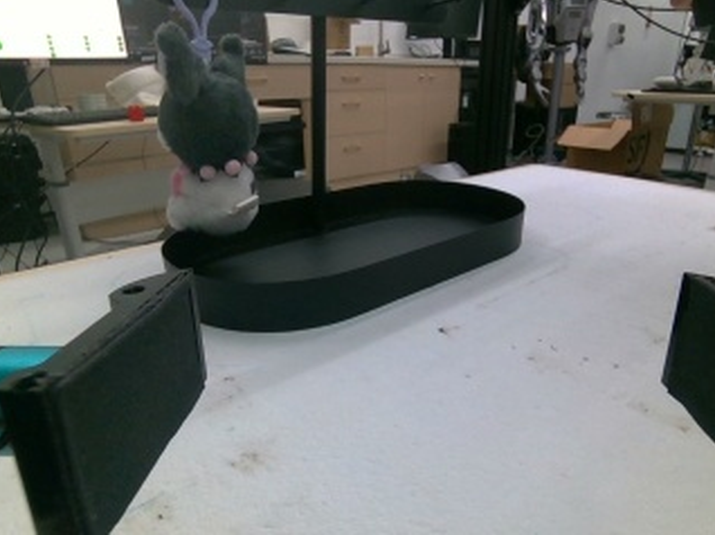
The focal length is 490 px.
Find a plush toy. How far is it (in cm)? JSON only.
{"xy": [207, 104], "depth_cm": 28.8}
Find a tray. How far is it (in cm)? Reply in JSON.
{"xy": [340, 250], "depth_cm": 38.2}
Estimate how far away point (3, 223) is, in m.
2.318
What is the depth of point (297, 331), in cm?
26.2
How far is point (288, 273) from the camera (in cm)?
33.9
